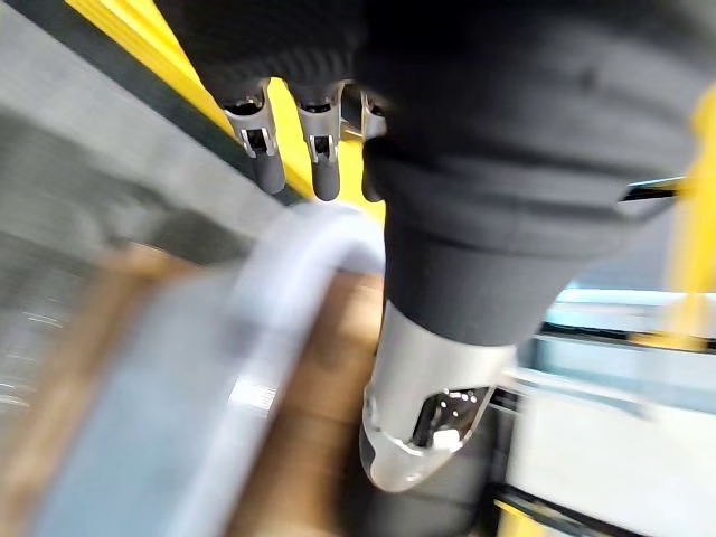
Range to the spot at <496, 217>? No need to be exact.
=> 6 cm.
The spot at <559, 290> is how far from the camera? No need to be exact.
=> 7 cm.
What's the length of the vector from the spot at <460, 158> to the spot at <382, 69>? No need to be exact.
=> 2 cm.
Compute the depth of the spot at <382, 69> in camera coordinates. No need to be exact.
=> 6 cm.
From where this photo was taken, how far away is the spot at <399, 336>? No need to be exact.
=> 9 cm.
Out of the spot at <698, 60> and the spot at <536, 286>, which is closer in?
=> The spot at <698, 60>.
